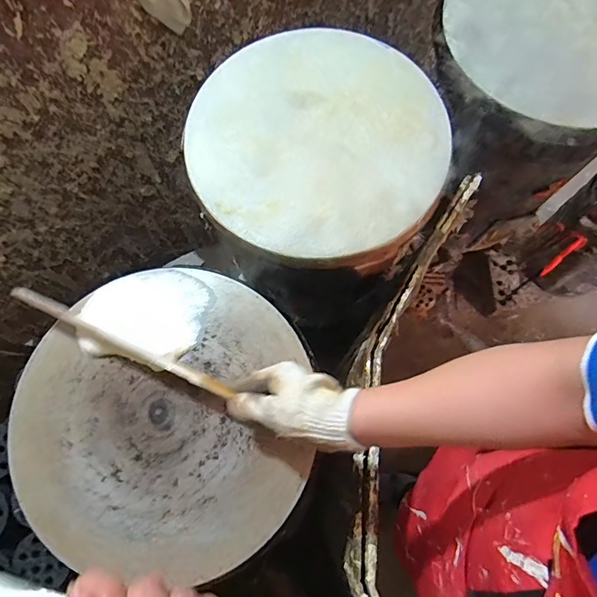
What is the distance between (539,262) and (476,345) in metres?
0.35

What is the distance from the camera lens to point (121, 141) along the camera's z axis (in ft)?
2.87

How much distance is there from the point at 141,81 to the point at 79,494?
711 millimetres

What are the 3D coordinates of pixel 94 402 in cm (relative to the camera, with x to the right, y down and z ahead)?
(-25.7, 13.1, 51.6)

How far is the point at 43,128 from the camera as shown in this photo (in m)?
0.76

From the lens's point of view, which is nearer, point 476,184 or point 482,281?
point 476,184

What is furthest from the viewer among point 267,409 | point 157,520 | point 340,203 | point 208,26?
point 208,26

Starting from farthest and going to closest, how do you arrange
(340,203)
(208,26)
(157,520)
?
(208,26), (340,203), (157,520)

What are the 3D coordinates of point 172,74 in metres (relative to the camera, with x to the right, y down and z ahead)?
(-0.244, -0.434, 0.815)

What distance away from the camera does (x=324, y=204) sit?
0.58 metres

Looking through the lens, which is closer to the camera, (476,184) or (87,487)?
(87,487)

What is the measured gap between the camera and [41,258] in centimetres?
105.0

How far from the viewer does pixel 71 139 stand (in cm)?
81.3

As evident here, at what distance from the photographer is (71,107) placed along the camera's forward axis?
761mm

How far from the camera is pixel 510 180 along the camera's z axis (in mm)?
839

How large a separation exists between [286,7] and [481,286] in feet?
3.47

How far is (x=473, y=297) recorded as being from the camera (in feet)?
4.84

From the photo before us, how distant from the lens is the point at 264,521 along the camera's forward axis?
0.48m

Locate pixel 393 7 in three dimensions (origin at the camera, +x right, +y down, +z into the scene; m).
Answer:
(0.218, -0.666, 0.982)

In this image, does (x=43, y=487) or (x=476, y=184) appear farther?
(x=476, y=184)

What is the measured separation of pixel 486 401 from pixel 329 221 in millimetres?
328

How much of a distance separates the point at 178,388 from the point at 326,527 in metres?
0.64

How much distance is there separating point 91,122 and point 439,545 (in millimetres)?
939
